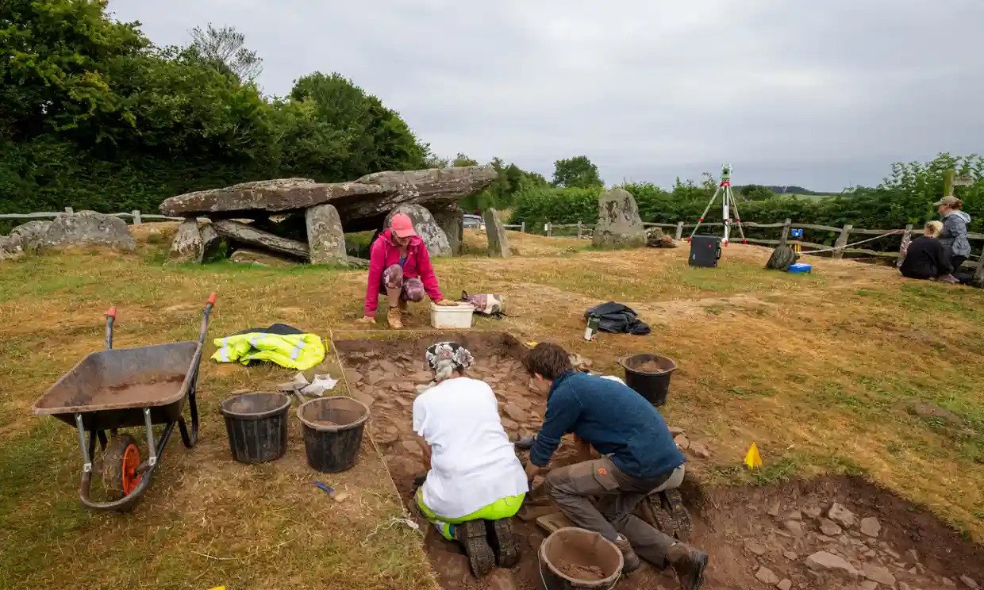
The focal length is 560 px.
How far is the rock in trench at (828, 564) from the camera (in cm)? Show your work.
Edges: (804, 562), (858, 572)
Real span ≈ 33.9 cm
Span in the image = √((858 - 804)² + (572 - 562)²) = 55 px
Distance from the camera = focal length · real span / span in the image = 560 · 33.9 / 55 = 345.2 cm
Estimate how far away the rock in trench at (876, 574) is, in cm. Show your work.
Edges: (861, 568), (896, 580)
Real span ≈ 22.0 cm
Span in the image = √((896 - 861)² + (580 - 568)²) = 37 px
Distance from the camera = focal length · real span / span in the image = 560 · 22.0 / 37 = 333.0 cm
